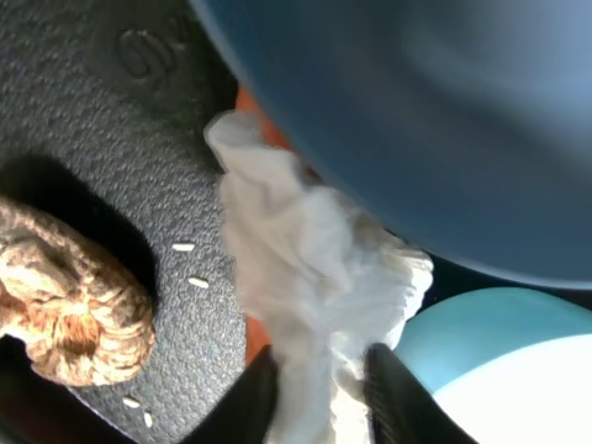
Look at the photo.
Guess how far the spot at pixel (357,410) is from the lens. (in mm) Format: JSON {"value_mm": 82}
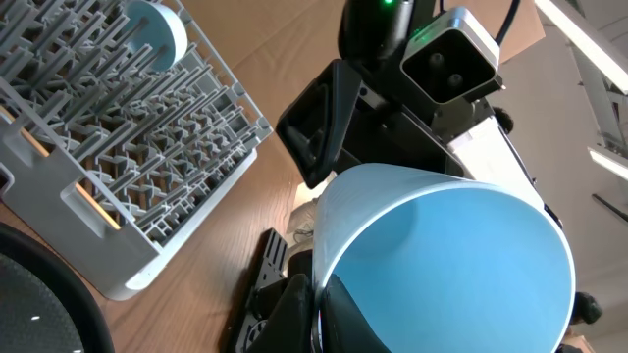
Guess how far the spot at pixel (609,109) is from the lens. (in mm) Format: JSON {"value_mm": 3748}
